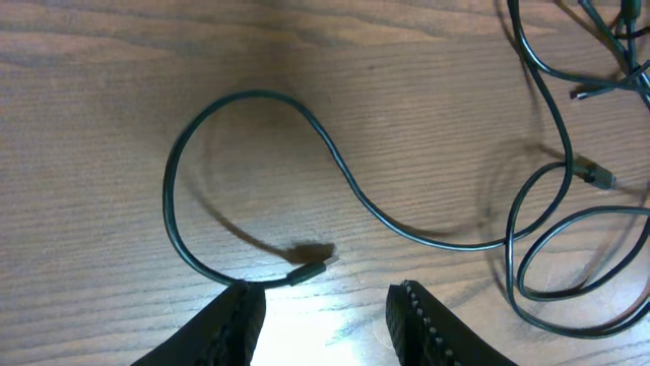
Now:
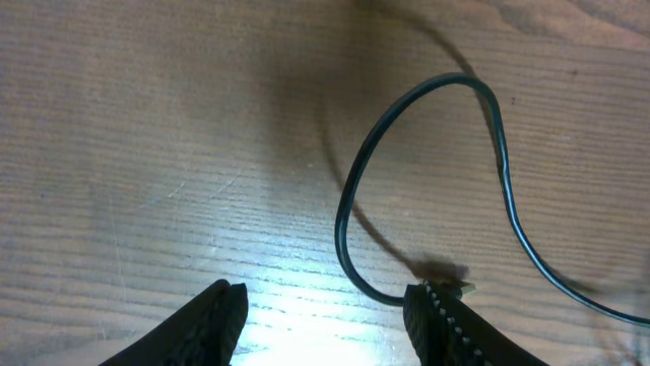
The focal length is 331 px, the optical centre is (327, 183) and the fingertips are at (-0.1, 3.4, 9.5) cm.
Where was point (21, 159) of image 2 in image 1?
out of view
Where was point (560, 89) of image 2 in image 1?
[363, 83]
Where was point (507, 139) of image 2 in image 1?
[329, 131]
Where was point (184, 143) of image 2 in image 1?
[49, 201]
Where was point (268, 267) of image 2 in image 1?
[155, 291]
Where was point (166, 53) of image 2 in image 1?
[12, 128]
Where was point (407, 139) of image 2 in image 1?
[249, 150]
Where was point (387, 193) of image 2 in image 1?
[245, 199]
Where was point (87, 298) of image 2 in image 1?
out of view
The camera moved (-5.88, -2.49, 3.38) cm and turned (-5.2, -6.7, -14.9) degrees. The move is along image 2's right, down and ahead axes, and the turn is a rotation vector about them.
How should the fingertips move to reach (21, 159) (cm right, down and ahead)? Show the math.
Match in image 1: out of view, so can't triangulate
Depth ≈ 16.3 cm
Right of the camera ≈ -15.3 cm
Down from the camera ≈ -1.2 cm
From the fingertips = (right, down, depth) - fingertips = (-15.3, -1.2, 16.3) - (-0.1, 3.4, 9.5) = (-15.2, -4.6, 6.8) cm
Is that point where the fingertips would close? no
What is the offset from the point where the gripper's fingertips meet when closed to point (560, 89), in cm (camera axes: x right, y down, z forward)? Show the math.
Match in image 1: (363, 83)
Lens distortion: small
Without the rotation = (363, 83) rotated by (5.2, 6.7, 14.9) degrees = (434, 65)
Shift in x = 434 - 560 = -126 px
Pixels from centre = 434 - 327 = 107 px
Depth = (focal length × move right - pixels from centre × move ahead) / shift = (331 × (-5.88) - 107 × 3.38) / (-126) = (-1946.28 - 361.66) / (-126) = -2307.94 / (-126) = 18.3 cm
Right of the camera = (x - centre x) × depth / focal length = (560 - 327) × 18.3 / 331 = 12.9 cm
Down from the camera = (y - centre y) × depth / focal length = (89 - 183) × 18.3 / 331 = -5.2 cm
From the fingertips = (right, down, depth) - fingertips = (12.9, -5.2, 18.3) - (-0.1, 3.4, 9.5) = (13.0, -8.6, 8.8) cm
Is that point where the fingertips would close? no
